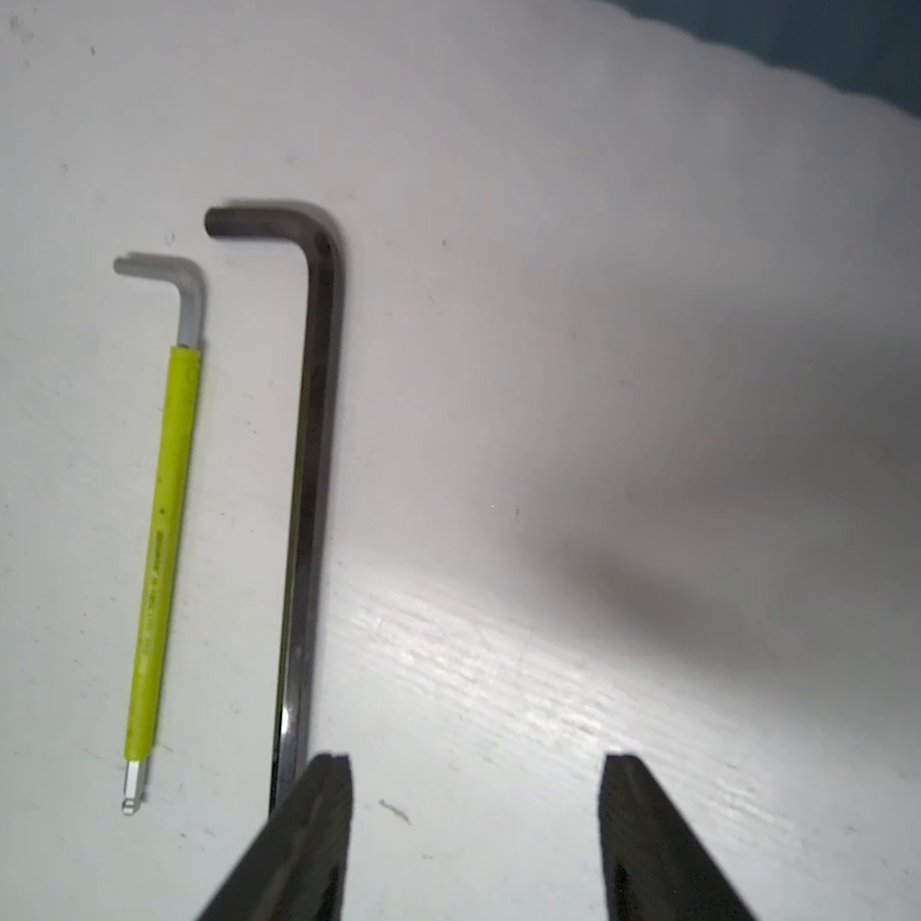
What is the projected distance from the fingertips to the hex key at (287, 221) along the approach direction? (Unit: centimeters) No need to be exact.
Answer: 11
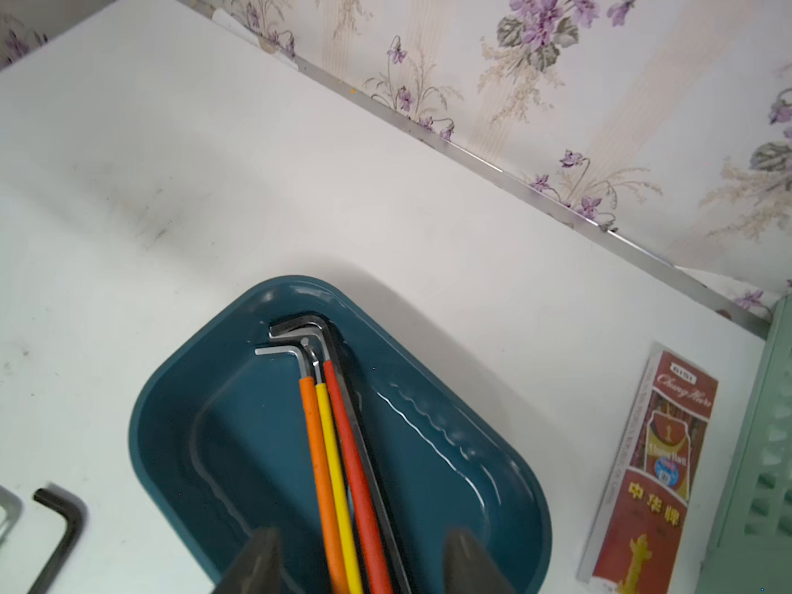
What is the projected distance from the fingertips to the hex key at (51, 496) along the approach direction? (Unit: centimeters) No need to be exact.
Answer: 12
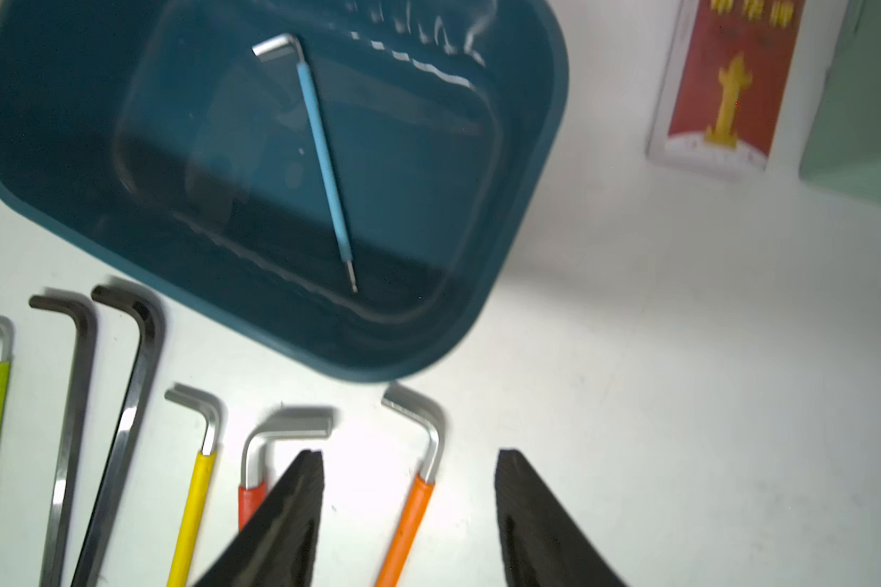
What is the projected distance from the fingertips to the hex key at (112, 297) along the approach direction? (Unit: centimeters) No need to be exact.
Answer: 12
